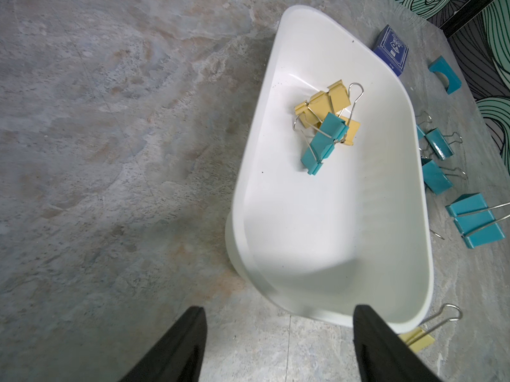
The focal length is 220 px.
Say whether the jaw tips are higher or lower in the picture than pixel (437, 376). Higher.
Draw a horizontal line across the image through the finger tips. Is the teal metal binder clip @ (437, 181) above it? Yes.
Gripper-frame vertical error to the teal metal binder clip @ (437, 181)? Down: 1.6 in.
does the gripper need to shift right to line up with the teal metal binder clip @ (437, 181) Yes.
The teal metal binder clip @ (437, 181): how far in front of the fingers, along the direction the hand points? 9.3 in.
